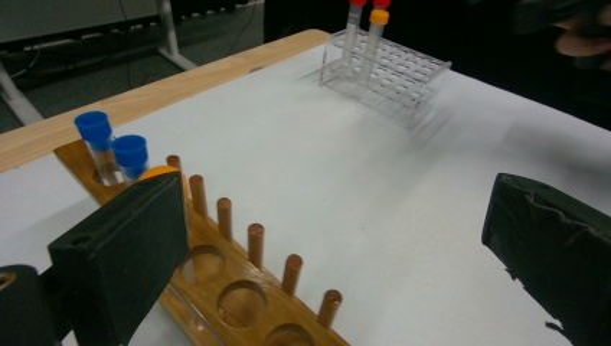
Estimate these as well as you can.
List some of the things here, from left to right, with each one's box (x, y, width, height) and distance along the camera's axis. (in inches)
- wooden test tube rack: [55, 140, 294, 206]; 5.8 in
- blue-capped test tube: [73, 111, 49, 75]; 6.7 in
- blue-capped test tube: [112, 134, 36, 49]; 6.2 in
- clear plastic tube rack: [320, 30, 131, 97]; 15.3 in
- red-capped test tube: [343, 0, 23, 62]; 17.1 in
- blue-capped test tube: [359, 9, 30, 75]; 14.9 in

